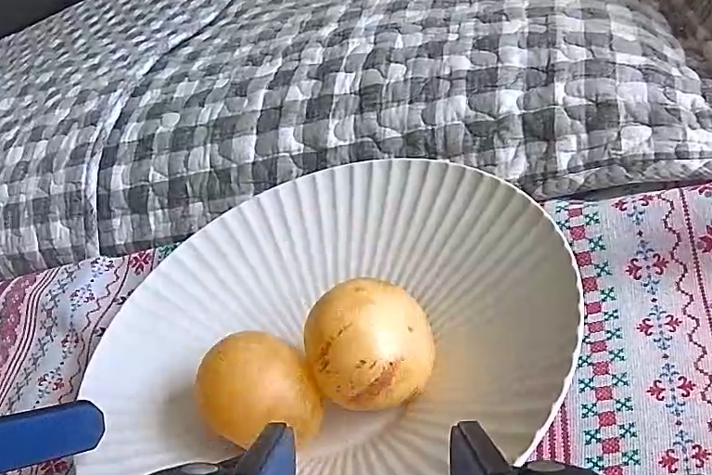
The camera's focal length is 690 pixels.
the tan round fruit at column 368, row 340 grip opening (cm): 4.7
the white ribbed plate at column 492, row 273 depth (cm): 26.9
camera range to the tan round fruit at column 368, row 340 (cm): 24.7
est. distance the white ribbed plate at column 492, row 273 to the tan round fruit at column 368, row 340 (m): 0.059
